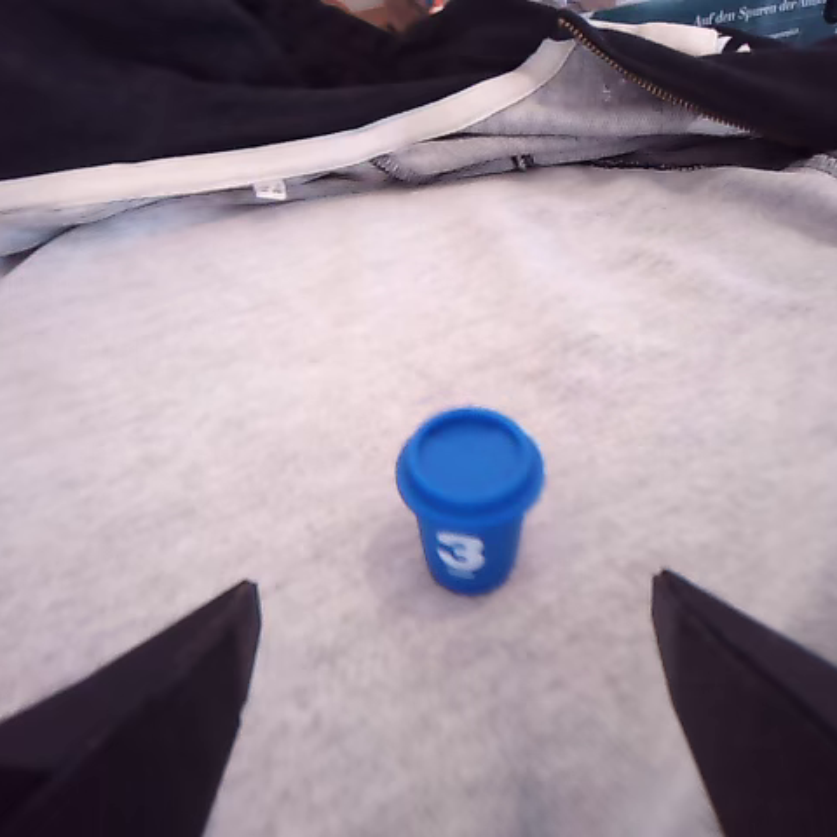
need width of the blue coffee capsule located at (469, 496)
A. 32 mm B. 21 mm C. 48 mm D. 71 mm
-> A. 32 mm
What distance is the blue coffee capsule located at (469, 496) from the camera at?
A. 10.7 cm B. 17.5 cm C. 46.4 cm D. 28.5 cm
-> B. 17.5 cm
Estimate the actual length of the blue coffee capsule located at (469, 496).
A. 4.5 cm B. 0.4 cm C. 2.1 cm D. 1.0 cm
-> A. 4.5 cm
